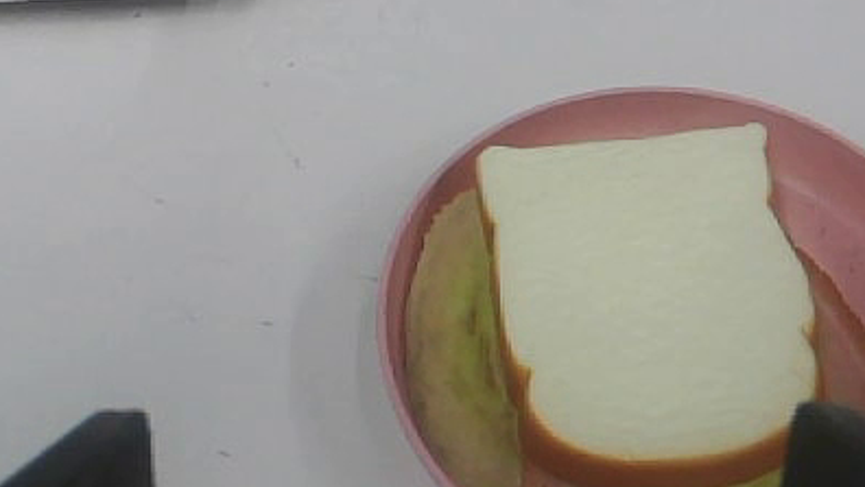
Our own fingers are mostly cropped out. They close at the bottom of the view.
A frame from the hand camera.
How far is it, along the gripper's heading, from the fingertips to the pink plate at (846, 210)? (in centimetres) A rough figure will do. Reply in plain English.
The fingertips would draw even with the pink plate at (846, 210) after a forward move of 29 centimetres.
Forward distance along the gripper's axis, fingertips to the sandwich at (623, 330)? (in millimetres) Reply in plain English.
Along the gripper's pointing direction, the sandwich at (623, 330) lies ahead of the fingertips by 210 millimetres.
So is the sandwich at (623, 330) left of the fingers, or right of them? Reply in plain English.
To bring the tool in line with the sandwich at (623, 330), nudge it right.
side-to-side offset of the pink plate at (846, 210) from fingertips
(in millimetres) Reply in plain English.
Seen from the wrist camera, the pink plate at (846, 210) is offset from the fingertips by 154 millimetres right.
